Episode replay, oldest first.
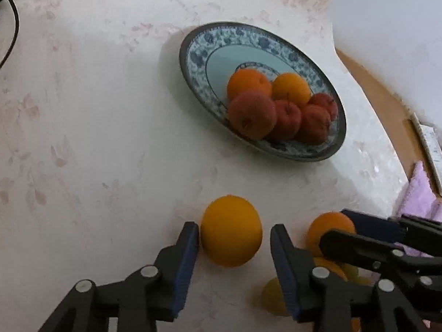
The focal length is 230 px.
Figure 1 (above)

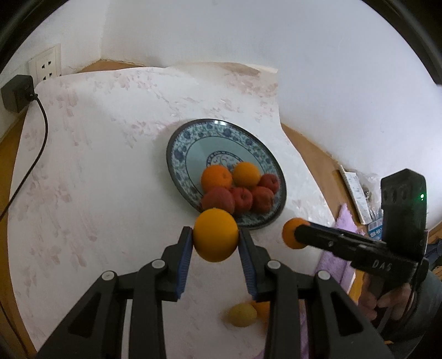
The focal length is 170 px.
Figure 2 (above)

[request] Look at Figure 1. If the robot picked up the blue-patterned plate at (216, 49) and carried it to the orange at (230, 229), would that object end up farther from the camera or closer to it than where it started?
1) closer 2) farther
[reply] 1)
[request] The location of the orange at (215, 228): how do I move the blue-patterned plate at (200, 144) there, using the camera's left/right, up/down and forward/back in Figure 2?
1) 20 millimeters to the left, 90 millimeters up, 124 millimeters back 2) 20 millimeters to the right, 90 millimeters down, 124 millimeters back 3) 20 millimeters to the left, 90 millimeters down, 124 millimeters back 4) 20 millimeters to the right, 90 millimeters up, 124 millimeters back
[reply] 2)
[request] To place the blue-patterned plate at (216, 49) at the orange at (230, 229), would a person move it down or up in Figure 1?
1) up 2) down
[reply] 2)
